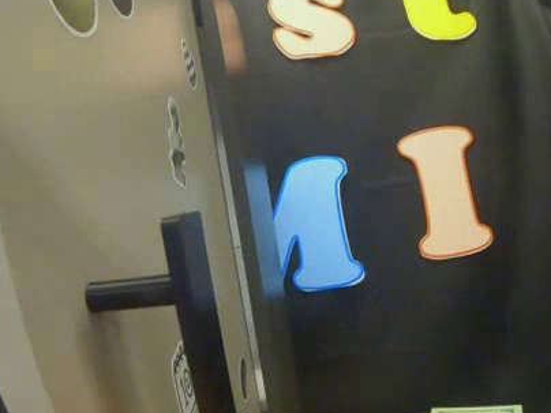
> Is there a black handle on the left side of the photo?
Yes, there is.
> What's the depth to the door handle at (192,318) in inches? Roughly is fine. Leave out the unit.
4
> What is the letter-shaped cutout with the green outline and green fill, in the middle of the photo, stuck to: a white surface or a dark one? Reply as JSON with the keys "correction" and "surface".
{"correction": "The letter-shaped cutout in the middle is blue, not green", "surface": "dark"}
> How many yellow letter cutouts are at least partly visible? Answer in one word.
One
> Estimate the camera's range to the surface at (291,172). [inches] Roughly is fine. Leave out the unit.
34
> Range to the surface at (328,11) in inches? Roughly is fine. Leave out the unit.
35
